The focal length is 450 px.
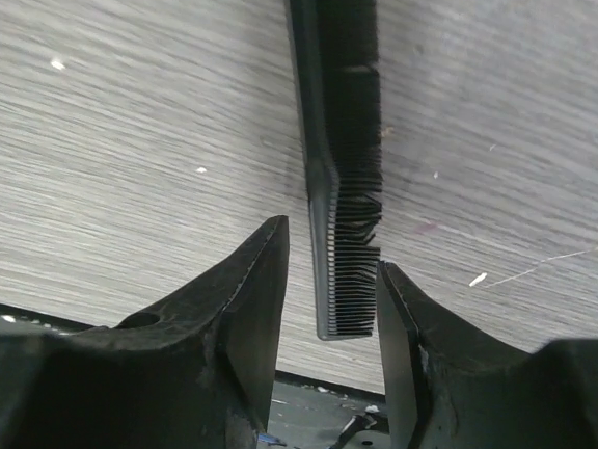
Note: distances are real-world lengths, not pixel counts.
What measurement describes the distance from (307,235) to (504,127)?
0.251 ft

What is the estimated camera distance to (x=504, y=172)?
139mm

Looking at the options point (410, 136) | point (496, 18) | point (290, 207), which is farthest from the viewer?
point (290, 207)

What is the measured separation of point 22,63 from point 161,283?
0.10 m

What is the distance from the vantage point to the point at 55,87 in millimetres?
138

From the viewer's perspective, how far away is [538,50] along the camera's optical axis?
0.372 feet

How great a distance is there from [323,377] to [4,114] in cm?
17.5

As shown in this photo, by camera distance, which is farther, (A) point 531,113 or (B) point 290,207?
(B) point 290,207

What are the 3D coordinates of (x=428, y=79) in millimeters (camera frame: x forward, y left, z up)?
(122, -36, 41)

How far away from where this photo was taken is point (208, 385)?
6.6cm

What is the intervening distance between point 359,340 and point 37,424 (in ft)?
0.59

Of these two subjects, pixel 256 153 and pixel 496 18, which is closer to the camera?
pixel 496 18

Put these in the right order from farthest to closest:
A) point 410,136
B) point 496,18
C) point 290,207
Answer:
point 290,207
point 410,136
point 496,18

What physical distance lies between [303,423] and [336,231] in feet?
0.52

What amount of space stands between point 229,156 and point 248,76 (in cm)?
2.8

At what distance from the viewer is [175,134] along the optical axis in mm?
144

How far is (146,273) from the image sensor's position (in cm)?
19.0

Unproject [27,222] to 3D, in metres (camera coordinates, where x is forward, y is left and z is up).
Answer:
(0.177, 0.102, 0.001)

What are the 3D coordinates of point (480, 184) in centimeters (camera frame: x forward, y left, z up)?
(14.3, -6.0, 1.3)

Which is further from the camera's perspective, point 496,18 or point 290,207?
point 290,207

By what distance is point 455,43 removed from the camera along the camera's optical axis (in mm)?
115

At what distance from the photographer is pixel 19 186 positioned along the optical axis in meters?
0.17

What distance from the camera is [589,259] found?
15.9cm
